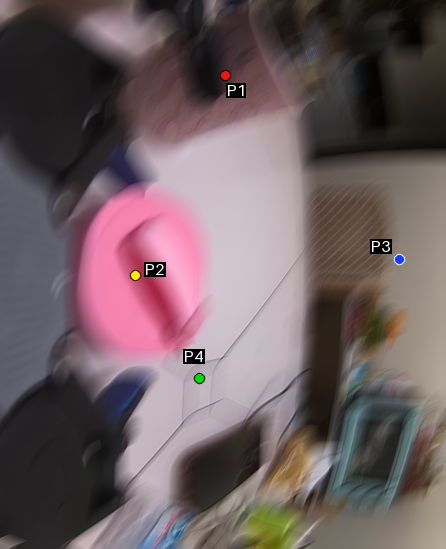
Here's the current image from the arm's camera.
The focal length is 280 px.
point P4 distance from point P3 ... 1.212 m
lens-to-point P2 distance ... 0.132 m
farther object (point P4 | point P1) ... Point P4
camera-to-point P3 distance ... 1.096 m
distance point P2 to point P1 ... 0.119 m
